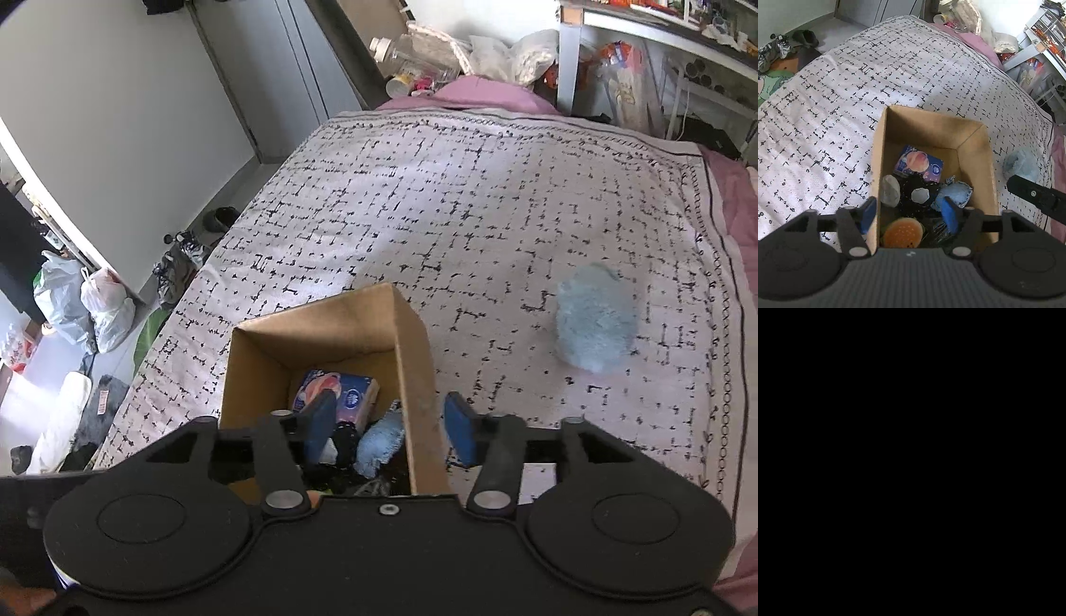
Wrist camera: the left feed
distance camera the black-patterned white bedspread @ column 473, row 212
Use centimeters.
42.0 cm
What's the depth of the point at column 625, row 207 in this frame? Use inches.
14.1 in
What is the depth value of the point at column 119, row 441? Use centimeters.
33.9 cm
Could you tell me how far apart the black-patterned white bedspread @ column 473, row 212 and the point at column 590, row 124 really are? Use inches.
12.5 in
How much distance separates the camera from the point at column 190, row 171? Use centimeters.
126.1 cm
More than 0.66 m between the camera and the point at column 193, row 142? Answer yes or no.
yes
